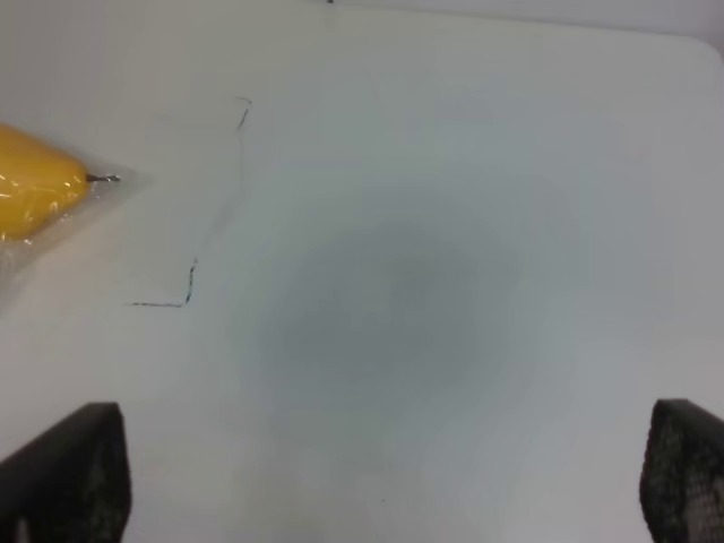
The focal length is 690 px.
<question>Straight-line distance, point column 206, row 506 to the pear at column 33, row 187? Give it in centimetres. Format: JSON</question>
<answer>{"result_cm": 25}</answer>
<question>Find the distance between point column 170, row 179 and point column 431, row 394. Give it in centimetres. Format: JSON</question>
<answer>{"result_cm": 26}</answer>
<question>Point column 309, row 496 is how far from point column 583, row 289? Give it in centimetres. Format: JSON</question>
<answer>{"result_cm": 23}</answer>
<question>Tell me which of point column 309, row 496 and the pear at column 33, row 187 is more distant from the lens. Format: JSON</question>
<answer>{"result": "pear at column 33, row 187"}</answer>
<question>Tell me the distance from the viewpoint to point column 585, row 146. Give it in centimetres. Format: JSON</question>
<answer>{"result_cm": 57}</answer>
